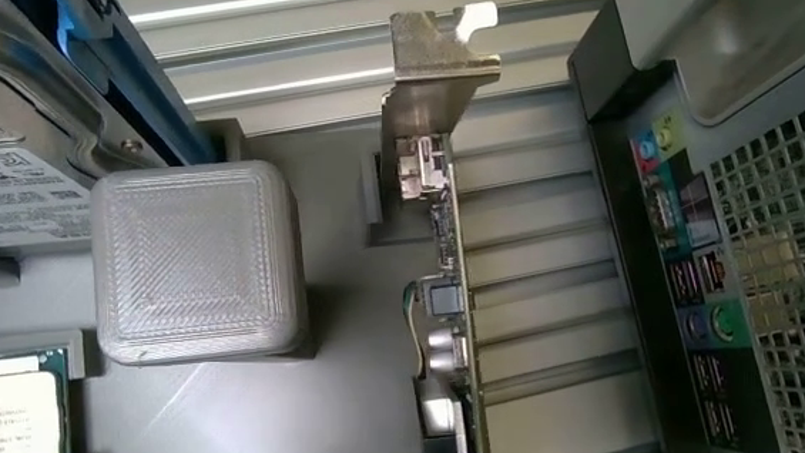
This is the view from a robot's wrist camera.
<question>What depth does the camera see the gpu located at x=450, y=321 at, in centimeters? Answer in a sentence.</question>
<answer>In this image, the depth of the gpu located at x=450, y=321 is roughly 13.7 centimeters.</answer>
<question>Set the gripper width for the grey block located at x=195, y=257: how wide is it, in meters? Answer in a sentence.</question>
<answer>The real width of the grey block located at x=195, y=257 is roughly 0.029 meters.</answer>
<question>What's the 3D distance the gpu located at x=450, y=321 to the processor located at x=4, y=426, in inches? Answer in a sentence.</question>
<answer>The vector from the gpu located at x=450, y=321 to the processor located at x=4, y=426 has a length of 6.4 inches.</answer>
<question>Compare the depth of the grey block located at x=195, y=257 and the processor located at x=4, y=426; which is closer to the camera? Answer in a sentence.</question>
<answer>The grey block located at x=195, y=257 and the processor located at x=4, y=426 differ in depth, and the closer of them is the grey block.</answer>
